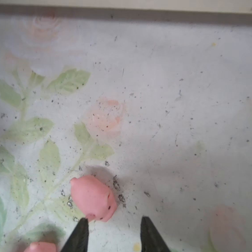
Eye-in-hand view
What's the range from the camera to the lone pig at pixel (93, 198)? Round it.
about 13 cm
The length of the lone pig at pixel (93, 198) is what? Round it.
about 5 cm
